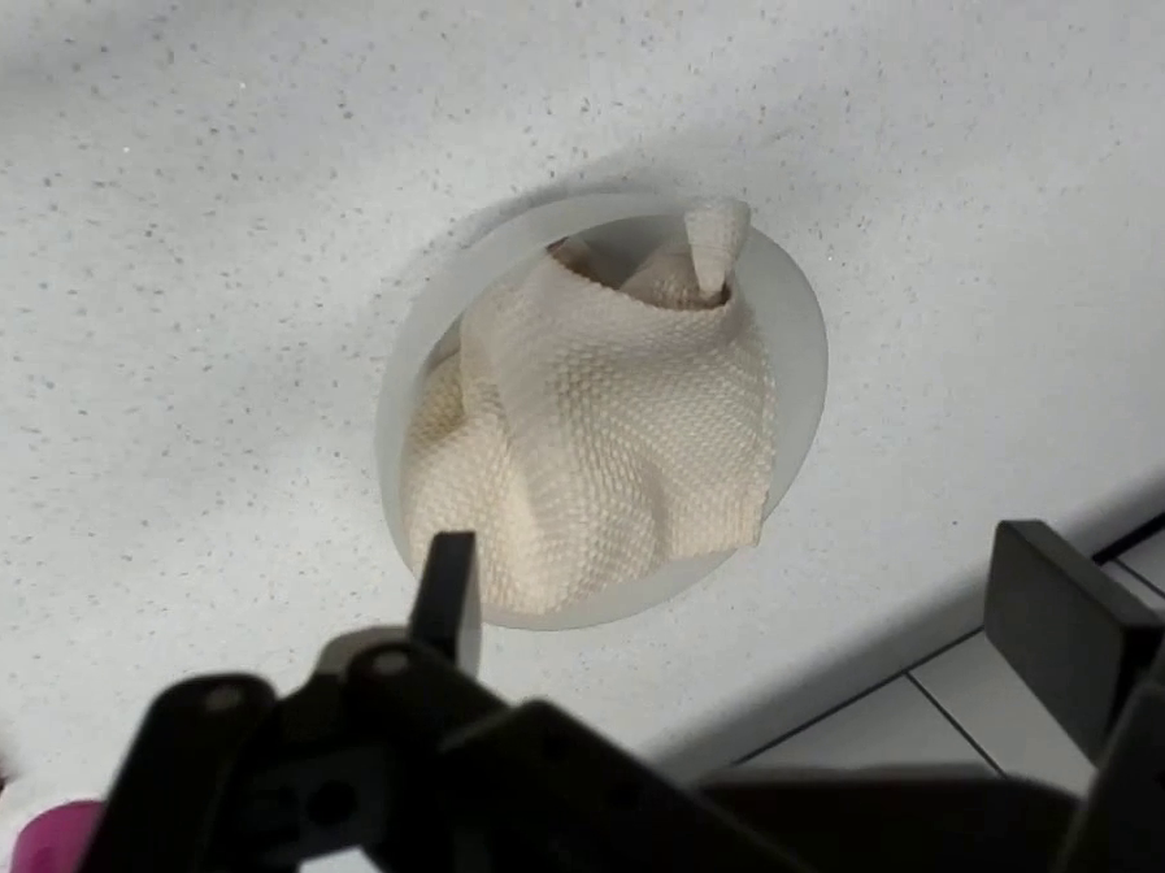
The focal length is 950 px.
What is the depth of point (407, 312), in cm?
40.9
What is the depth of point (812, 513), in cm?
58.9
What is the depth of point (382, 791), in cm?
11.6
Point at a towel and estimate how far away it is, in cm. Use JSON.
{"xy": [591, 424], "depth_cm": 34.2}
